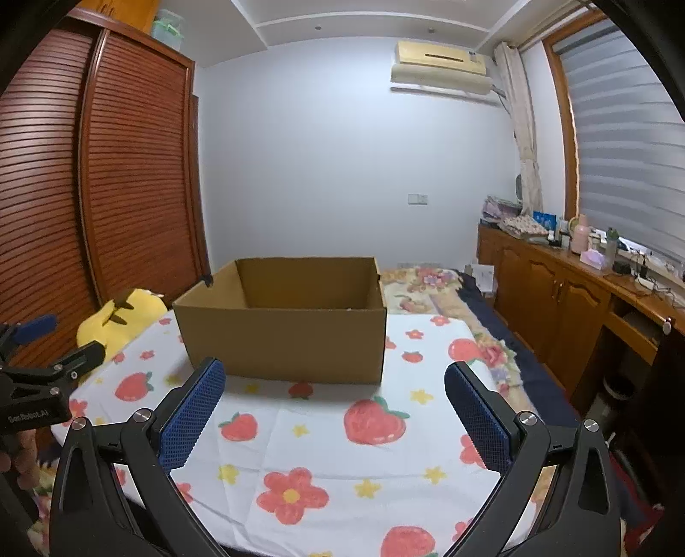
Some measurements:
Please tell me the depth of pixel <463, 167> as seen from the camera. 1933 millimetres
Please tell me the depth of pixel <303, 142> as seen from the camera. 1965 millimetres
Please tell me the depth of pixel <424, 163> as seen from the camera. 1960 millimetres
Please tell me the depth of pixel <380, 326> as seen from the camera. 316 millimetres
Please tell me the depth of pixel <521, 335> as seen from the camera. 1442 millimetres
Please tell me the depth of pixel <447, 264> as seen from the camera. 2270 millimetres
